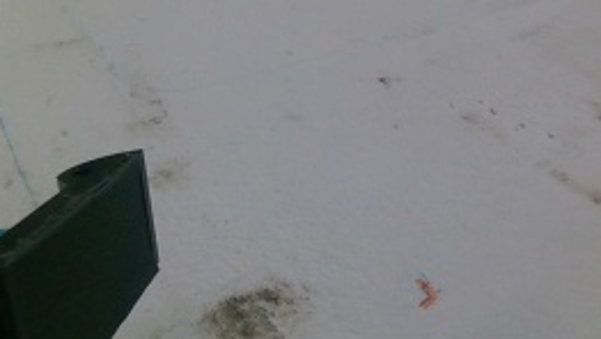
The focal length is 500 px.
Roughly how far is the spot at column 83, row 241 from the spot at column 466, row 108 in the actual scene? 21.0 cm
I'd like the distance from the camera to the spot at column 453, row 303. 15.2 cm
Would the spot at column 466, row 108 be more than 50 cm from the camera in this shot? No
How far is the spot at column 207, row 19 from the spot at column 453, row 303? 24.0 cm
Does the spot at column 83, row 241 fall at a range of less than 20 cm from the camera? Yes
I want to know how far the spot at column 207, row 19 is from the camera. 31.9 cm
